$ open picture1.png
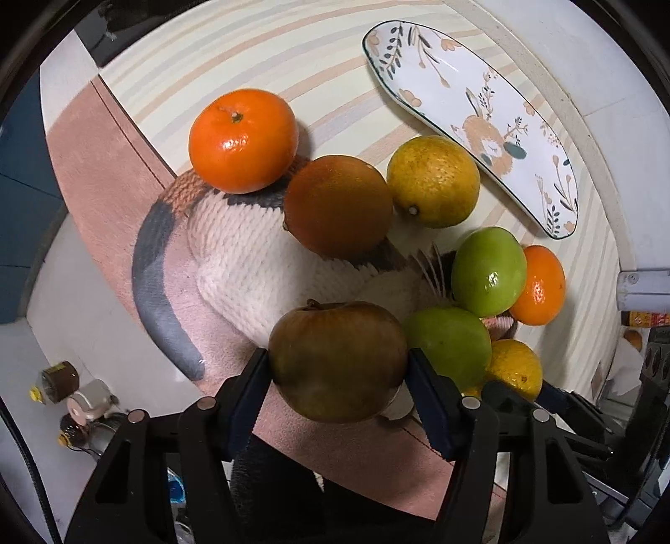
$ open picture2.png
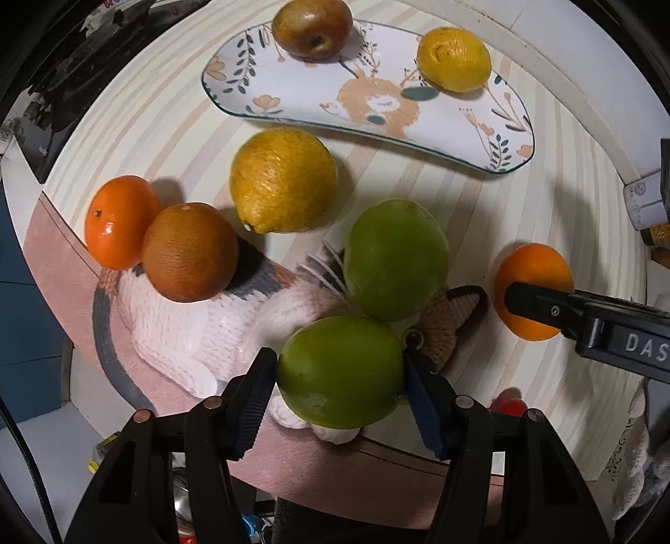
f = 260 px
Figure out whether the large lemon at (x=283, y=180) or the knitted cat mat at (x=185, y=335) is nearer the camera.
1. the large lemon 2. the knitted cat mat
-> 1. the large lemon
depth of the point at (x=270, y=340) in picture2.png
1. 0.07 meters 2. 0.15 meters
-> 2. 0.15 meters
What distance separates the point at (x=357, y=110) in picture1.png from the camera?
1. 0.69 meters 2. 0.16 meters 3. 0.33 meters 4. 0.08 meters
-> 2. 0.16 meters
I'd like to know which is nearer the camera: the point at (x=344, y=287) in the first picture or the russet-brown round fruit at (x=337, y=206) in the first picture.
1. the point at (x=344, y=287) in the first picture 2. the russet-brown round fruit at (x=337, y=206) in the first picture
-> 2. the russet-brown round fruit at (x=337, y=206) in the first picture
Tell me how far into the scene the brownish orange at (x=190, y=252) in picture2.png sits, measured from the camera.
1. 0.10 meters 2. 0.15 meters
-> 1. 0.10 meters
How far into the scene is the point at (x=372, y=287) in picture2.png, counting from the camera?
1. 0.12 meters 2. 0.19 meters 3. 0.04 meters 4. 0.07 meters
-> 1. 0.12 meters
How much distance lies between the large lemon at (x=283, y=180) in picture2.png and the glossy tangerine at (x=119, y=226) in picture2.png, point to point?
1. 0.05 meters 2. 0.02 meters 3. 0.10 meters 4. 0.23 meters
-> 3. 0.10 meters
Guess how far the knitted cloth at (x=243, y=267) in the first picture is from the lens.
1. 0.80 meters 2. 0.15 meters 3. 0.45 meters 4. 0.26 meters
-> 2. 0.15 meters
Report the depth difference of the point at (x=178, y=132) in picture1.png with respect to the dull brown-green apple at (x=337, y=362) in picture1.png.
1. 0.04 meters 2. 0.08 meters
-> 1. 0.04 meters
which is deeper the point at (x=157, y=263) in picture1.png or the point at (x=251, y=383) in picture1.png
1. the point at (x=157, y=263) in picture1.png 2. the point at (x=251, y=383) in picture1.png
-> 1. the point at (x=157, y=263) in picture1.png
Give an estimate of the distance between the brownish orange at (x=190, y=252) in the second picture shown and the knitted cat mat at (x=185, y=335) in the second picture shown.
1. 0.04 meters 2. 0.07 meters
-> 2. 0.07 meters
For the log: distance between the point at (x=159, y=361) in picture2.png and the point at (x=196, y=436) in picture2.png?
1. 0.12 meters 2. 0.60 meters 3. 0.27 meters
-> 1. 0.12 meters
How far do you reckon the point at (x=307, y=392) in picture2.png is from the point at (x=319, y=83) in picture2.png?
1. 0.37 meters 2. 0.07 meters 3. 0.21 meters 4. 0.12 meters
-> 3. 0.21 meters
